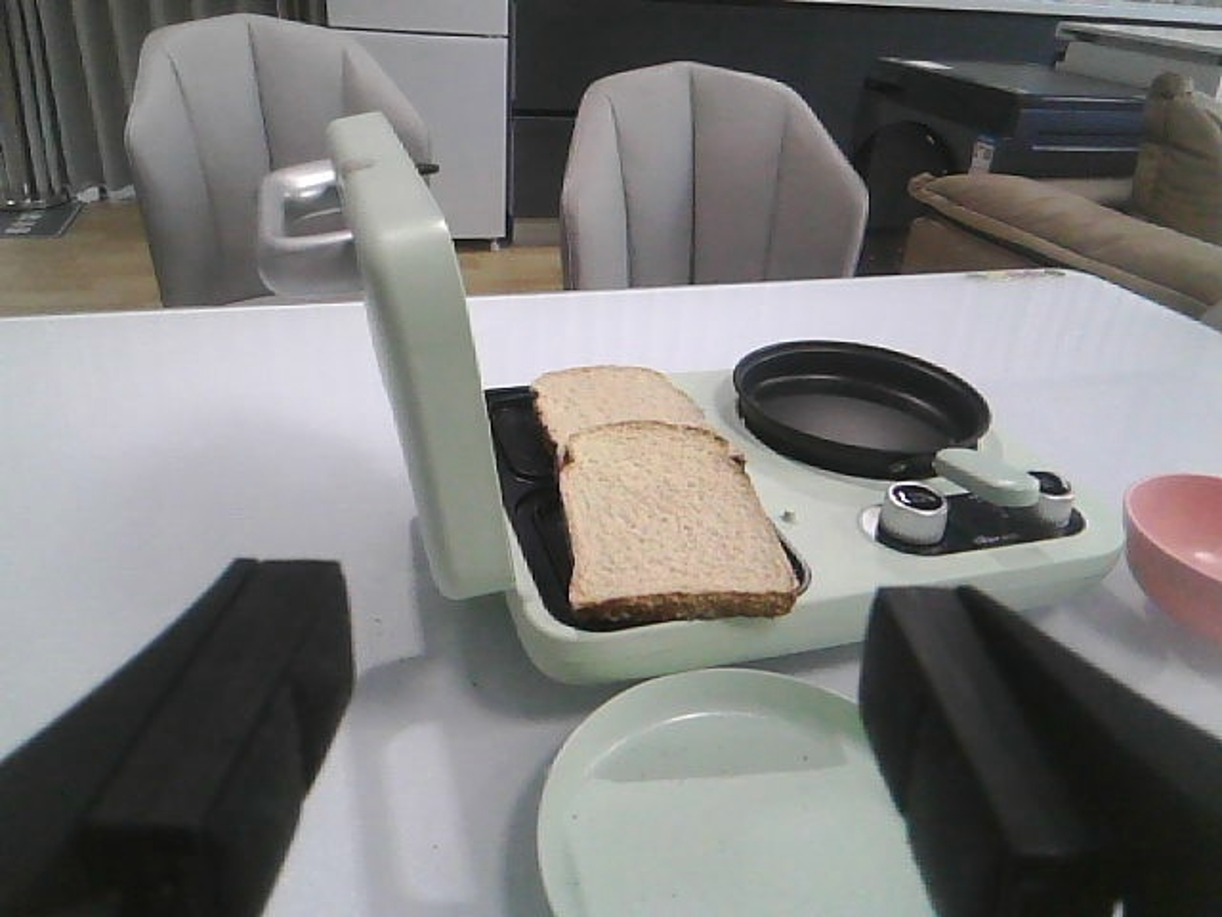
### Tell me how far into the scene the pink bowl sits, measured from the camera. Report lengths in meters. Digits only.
0.58

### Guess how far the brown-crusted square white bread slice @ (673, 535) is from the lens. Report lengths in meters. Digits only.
0.46

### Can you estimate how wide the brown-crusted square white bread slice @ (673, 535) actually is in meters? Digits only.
0.10

